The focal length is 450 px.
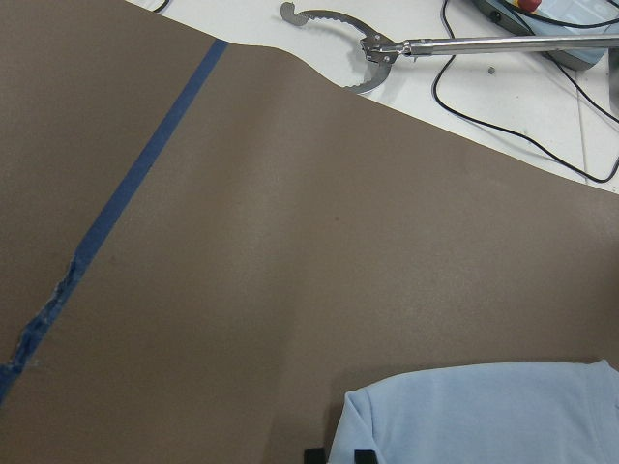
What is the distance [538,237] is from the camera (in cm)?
31.7

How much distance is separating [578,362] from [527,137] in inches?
13.35

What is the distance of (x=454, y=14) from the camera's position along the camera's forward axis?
63.6 centimetres

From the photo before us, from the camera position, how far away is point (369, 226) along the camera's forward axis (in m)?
0.286

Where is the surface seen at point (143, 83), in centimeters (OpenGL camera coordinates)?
(-11.0, 10.0, -29.6)

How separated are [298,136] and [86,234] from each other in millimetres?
146

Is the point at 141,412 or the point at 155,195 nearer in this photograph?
the point at 141,412

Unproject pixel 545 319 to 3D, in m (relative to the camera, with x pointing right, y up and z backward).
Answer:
(0.149, -0.054, -0.284)

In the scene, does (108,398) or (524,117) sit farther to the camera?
(524,117)

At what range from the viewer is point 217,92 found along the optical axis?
308mm

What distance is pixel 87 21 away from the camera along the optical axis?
310 mm

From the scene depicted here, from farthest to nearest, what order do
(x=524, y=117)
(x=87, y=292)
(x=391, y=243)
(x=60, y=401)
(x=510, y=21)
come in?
(x=510, y=21) > (x=524, y=117) > (x=391, y=243) > (x=87, y=292) > (x=60, y=401)

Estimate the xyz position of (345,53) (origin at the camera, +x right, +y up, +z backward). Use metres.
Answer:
(0.042, 0.214, -0.530)

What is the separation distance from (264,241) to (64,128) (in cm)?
13.6

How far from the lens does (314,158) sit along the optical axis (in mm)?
302

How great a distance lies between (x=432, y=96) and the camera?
532 mm

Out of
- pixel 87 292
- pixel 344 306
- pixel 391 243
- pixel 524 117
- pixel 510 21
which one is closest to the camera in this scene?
pixel 87 292

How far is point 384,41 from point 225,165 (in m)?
0.333

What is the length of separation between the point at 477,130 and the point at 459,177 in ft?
0.742

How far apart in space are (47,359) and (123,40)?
0.219 meters

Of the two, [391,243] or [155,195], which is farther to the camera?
[391,243]

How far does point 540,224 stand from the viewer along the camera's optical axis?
0.324 meters

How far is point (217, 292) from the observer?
0.239 m
